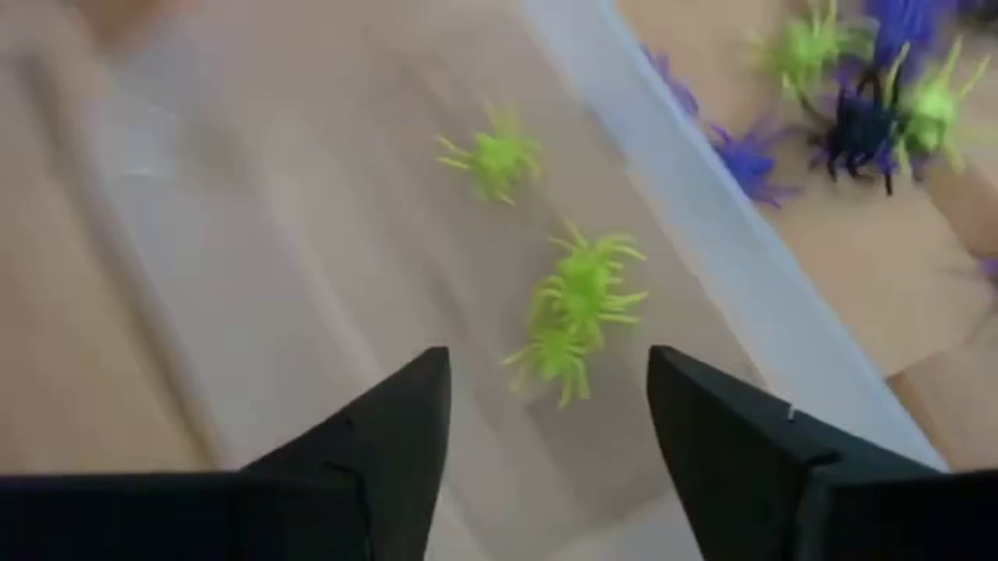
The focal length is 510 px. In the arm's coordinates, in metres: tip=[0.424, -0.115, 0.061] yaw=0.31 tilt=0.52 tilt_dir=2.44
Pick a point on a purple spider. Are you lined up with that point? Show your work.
Purple spider: pixel (750, 164)
Going straight down, the gripper lands at: (591, 351)
Gap right in the image ≈ 0.047 m
Gap up in the image ≈ 0.056 m
Image right, in the arm's axes = (cos(yaw), sin(yaw)) = (cos(0.31), sin(0.31)) = (0.952, 0.305)
Image up, in the arm's axes = (-sin(yaw), cos(yaw)) = (-0.305, 0.952)
Move = gap right * image right + gap up * image up = 0.047 * (0.952, 0.305) + 0.056 * (-0.305, 0.952) = (0.028, 0.068) m
Goal = tip + move = (0.424, -0.115) + (0.028, 0.068) = (0.452, -0.047) m
Length of the move = sqrt(0.028^2 + 0.068^2) = 0.074 m
Lined up (within 0.02 m)? 0.074 >= 0.02, so no
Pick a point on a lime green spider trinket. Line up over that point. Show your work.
Lime green spider trinket: pixel (577, 304)
Going straight down, the gripper lands at: (591, 351)
Gap right in the image ≈ -0.005 m
Gap up in the image ≈ 0.015 m
Image right, in the arm's axes = (cos(yaw), sin(yaw)) = (cos(0.31), sin(0.31)) = (0.952, 0.305)
Image up, in the arm's axes = (-sin(yaw), cos(yaw)) = (-0.305, 0.952)
Move = gap right * image right + gap up * image up = -0.005 * (0.952, 0.305) + 0.015 * (-0.305, 0.952) = (-0.009, 0.013) m
Goal = tip + move = (0.424, -0.115) + (-0.009, 0.013) = (0.415, -0.102) m
Length of the move = sqrt((-0.009)^2 + 0.013^2) = 0.016 m
Lined up already (within 0.02 m)? 0.016 < 0.02, so yes
